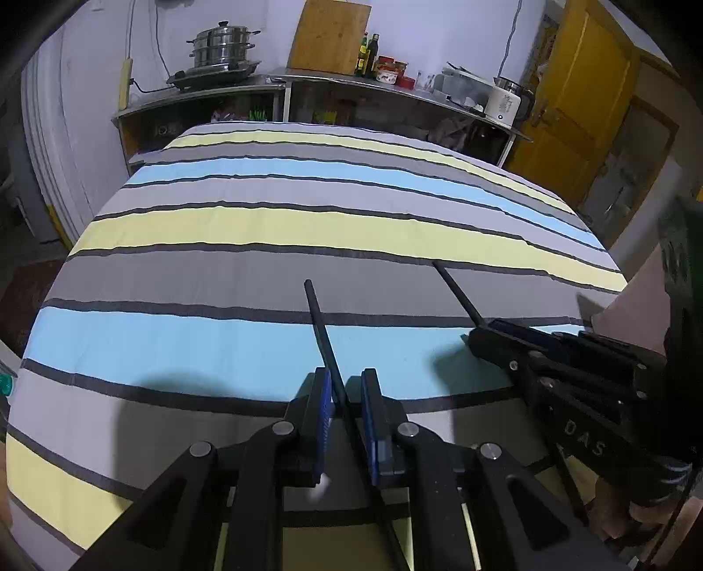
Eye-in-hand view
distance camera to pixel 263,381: 12.0 cm.
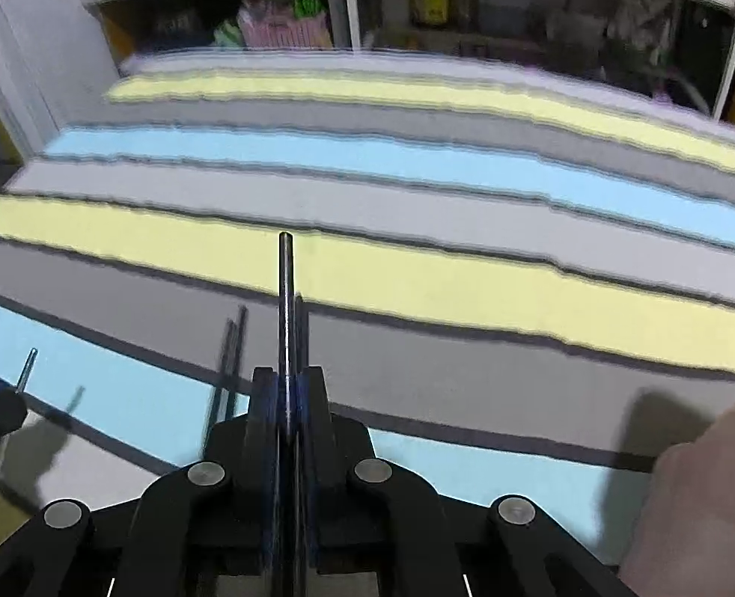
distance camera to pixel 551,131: 32.5 cm.
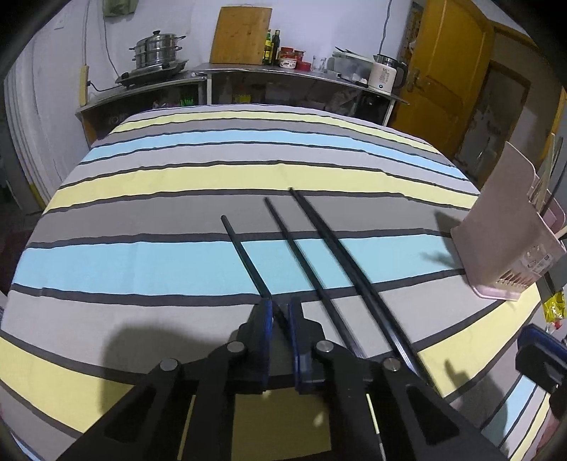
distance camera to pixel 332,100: 117.8 cm.
